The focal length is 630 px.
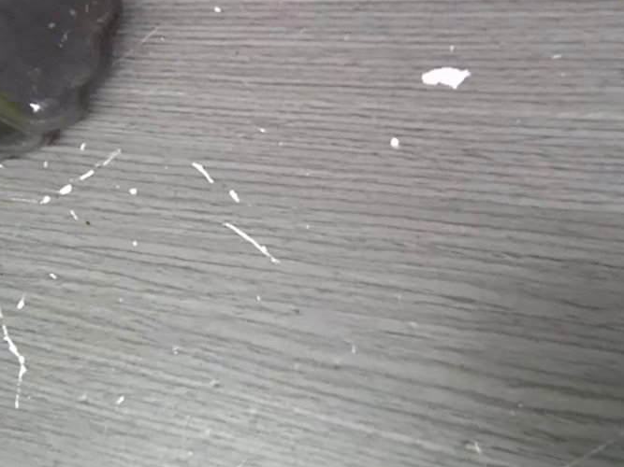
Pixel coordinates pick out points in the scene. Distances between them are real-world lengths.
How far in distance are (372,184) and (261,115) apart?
4.2 centimetres

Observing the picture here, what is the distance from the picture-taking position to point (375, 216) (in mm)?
179

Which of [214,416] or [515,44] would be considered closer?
[515,44]

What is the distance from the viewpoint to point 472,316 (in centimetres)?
16.6

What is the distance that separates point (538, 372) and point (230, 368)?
0.287ft

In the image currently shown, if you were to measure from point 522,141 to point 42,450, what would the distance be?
0.568 feet

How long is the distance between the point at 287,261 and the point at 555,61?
0.09 m

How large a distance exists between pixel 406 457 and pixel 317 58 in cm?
11.1

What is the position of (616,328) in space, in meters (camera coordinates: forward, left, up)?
(0.154, -0.076, -0.022)

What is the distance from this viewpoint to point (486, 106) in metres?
0.17

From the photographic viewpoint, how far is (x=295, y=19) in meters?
0.19

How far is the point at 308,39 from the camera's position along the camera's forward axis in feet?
0.63

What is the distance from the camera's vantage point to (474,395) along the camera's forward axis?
6.47 inches

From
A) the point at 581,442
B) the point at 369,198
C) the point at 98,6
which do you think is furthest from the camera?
the point at 98,6

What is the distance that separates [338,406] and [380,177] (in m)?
0.06

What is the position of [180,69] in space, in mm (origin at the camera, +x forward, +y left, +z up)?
(208, 43, 51)

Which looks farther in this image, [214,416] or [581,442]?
[214,416]

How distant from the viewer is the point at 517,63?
0.553ft

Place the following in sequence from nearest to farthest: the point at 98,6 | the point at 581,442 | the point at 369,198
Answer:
the point at 581,442 → the point at 369,198 → the point at 98,6

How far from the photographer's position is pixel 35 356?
0.22m

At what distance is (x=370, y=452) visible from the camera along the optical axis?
6.80 inches

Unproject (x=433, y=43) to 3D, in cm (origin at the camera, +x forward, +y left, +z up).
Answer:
(17.8, -3.5, 5.2)

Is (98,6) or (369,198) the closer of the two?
(369,198)
